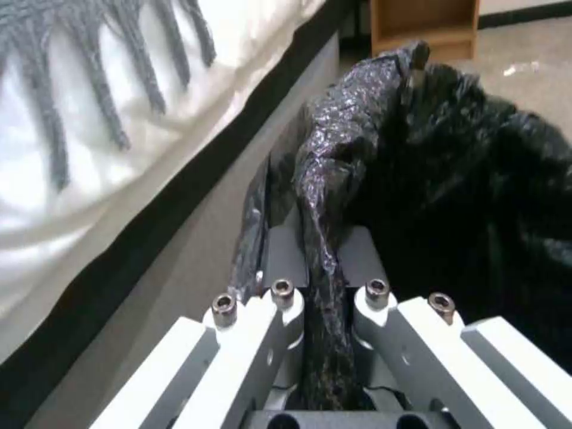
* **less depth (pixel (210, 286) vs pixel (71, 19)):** pixel (71, 19)
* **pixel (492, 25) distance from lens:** 135.0 cm
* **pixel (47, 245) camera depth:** 24.2 cm
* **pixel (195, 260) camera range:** 52.0 cm
